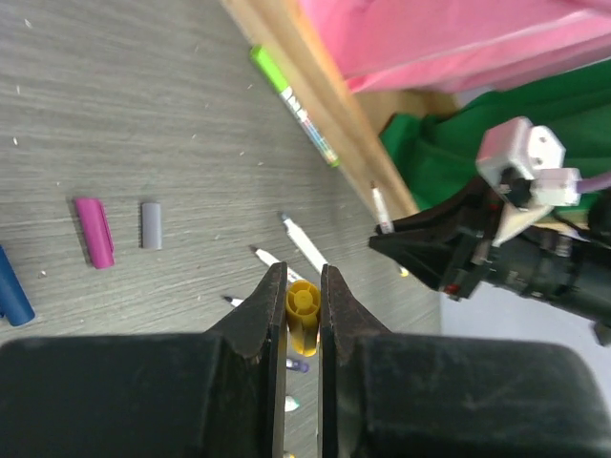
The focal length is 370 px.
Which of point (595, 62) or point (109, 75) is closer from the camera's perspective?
point (109, 75)

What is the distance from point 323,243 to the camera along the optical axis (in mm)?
392

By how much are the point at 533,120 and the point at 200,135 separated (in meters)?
0.417

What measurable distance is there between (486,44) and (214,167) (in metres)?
0.212

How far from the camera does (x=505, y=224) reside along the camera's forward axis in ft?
0.857

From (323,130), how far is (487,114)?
11.14 inches

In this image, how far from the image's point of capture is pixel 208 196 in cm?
28.4

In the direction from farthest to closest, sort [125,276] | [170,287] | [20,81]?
[170,287]
[125,276]
[20,81]

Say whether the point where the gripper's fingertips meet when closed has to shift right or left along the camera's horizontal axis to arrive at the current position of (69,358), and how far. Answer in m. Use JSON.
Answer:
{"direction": "left", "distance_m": 0.019}

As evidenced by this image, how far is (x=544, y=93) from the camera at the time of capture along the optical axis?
1.615 ft

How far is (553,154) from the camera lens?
0.782 feet

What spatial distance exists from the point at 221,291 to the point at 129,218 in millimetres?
91

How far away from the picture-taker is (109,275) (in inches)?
9.02

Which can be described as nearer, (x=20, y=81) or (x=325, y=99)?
(x=20, y=81)

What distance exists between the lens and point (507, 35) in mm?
241

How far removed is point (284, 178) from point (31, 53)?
202 mm

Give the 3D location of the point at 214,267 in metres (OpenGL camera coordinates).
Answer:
(-0.070, -0.029, -0.289)

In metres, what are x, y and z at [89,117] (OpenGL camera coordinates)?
(-0.128, 0.067, -0.219)

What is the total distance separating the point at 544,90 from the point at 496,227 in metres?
0.343

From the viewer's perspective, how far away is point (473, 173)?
16.19 inches

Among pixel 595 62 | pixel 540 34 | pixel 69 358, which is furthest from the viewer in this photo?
pixel 595 62

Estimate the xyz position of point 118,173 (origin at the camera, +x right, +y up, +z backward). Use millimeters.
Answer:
(-117, 36, -233)

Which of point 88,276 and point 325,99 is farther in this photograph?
point 325,99

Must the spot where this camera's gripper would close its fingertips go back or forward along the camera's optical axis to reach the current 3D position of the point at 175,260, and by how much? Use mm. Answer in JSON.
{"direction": "forward", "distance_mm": 114}

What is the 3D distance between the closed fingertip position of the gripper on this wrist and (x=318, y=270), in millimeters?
235

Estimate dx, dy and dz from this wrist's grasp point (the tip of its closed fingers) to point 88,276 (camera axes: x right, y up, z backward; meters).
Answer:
(-0.126, -0.010, -0.071)

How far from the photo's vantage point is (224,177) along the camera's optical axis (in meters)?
0.296
